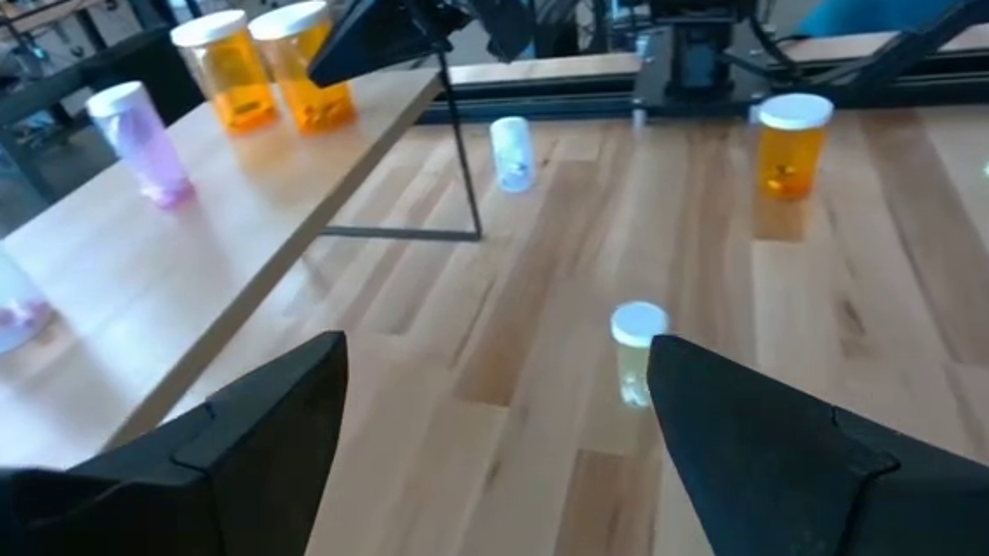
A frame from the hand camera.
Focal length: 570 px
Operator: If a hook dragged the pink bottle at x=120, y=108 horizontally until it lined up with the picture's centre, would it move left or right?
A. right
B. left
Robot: A.
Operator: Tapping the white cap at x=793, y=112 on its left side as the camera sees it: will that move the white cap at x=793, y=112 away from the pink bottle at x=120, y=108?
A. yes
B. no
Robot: A.
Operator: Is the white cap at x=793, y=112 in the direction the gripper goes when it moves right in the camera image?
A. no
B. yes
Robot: B.
